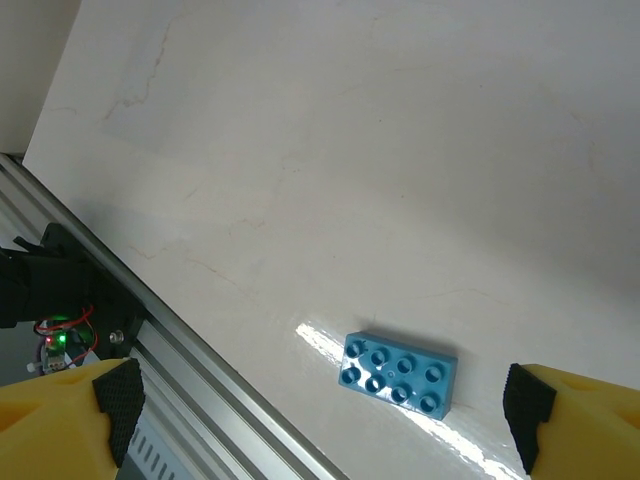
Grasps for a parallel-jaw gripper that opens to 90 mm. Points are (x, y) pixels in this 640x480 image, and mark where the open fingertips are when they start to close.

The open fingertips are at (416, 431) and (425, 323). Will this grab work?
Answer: Yes

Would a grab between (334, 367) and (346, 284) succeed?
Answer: No

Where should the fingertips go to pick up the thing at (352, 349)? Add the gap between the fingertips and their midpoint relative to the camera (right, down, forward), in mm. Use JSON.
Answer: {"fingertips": [[391, 415], [406, 325]], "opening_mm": 55, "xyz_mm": [49, 78, 236]}

